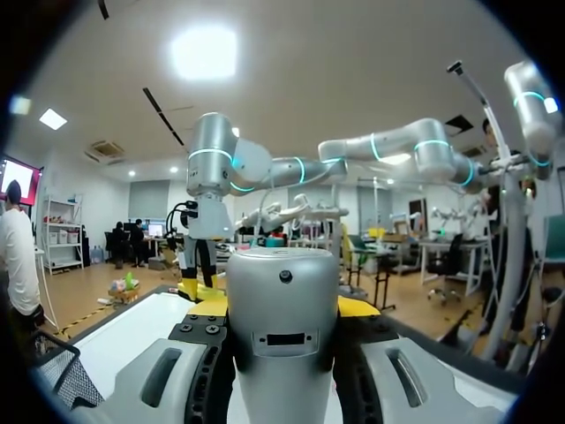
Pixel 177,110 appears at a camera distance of 1.99 m.
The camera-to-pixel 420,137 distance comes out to 0.42 m.
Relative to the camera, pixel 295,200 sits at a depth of 1.53 m.
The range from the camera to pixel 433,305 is 1.62 m.
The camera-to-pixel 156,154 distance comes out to 3.20 m.
